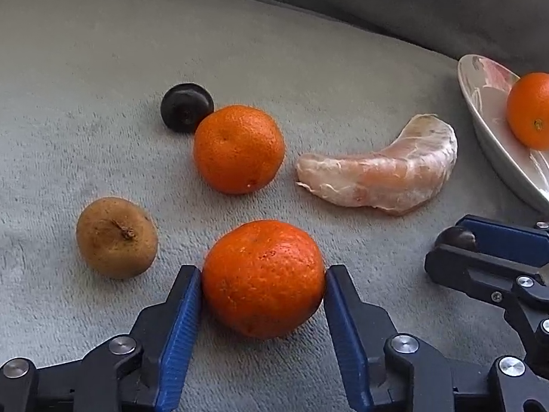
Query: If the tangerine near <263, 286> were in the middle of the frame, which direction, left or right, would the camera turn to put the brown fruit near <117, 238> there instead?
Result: left
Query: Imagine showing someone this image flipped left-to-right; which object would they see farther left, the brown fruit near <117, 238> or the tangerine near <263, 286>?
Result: the tangerine
